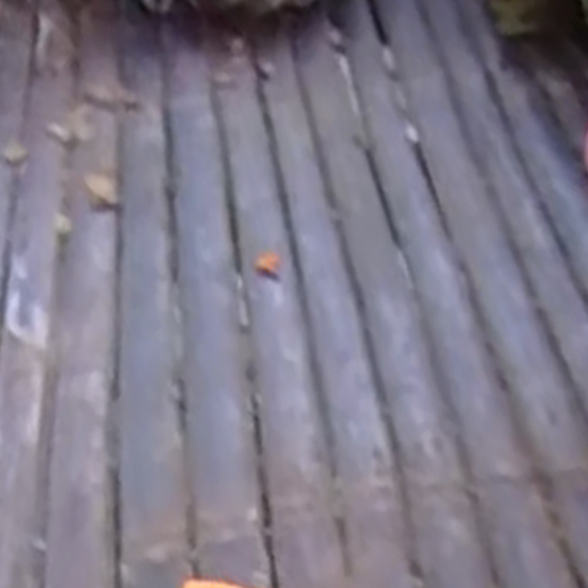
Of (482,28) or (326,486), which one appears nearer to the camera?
(326,486)

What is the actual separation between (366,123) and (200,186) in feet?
0.386

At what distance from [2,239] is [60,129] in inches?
5.12

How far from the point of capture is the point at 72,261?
81.3 centimetres

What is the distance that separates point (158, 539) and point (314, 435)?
3.46 inches

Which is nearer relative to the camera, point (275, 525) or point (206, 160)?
point (275, 525)

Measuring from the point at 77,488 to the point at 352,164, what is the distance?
297 millimetres

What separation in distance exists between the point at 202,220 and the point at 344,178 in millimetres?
86

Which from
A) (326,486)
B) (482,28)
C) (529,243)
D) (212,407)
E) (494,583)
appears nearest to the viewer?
(494,583)

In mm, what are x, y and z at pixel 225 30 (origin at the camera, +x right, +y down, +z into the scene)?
(-45, -177, 1025)

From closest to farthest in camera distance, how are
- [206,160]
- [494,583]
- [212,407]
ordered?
1. [494,583]
2. [212,407]
3. [206,160]

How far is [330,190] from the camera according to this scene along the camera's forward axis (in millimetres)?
841

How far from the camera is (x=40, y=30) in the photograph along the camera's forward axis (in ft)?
3.543

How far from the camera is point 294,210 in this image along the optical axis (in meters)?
0.824

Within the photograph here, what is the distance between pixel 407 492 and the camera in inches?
24.16

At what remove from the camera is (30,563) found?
1.992 ft

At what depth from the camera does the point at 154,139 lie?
91.1 cm

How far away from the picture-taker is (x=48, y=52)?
1.049 meters

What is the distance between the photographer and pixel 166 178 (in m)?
0.873

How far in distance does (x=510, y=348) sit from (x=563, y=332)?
0.028 m

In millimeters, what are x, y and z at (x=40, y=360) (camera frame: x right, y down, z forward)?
(-120, 32, 723)

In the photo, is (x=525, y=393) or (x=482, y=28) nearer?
(x=525, y=393)

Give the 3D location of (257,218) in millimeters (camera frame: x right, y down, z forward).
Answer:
(-19, -41, 822)
